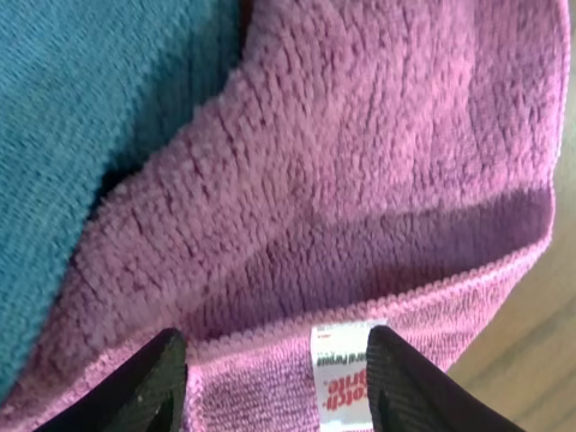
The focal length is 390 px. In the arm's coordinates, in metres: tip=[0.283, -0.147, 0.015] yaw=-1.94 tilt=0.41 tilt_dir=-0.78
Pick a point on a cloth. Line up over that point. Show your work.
Cloth: pixel (342, 202)
Going straight down, the gripper lands at: (268, 352)
Error right in the picture ≈ 0.022 m
Error up in the picture ≈ 0.037 m
Picture right, in the arm's axes = (cos(yaw), sin(yaw)) = (cos(-1.94), sin(-1.94)) = (-0.361, -0.933)
Picture up, in the arm's axes = (-sin(yaw), cos(yaw)) = (0.933, -0.361)
Move = error right × picture right + error up × picture up = 0.022 × (-0.361, -0.933) + 0.037 × (0.933, -0.361) = (0.027, -0.034) m
Target = tip + move = (0.283, -0.147) + (0.027, -0.034) = (0.310, -0.181) m
Length of the move = √(0.027² + (-0.034)²) = 0.043 m
Lined up to begin with (within 0.02 m)? 0.043 ≥ 0.02, so no
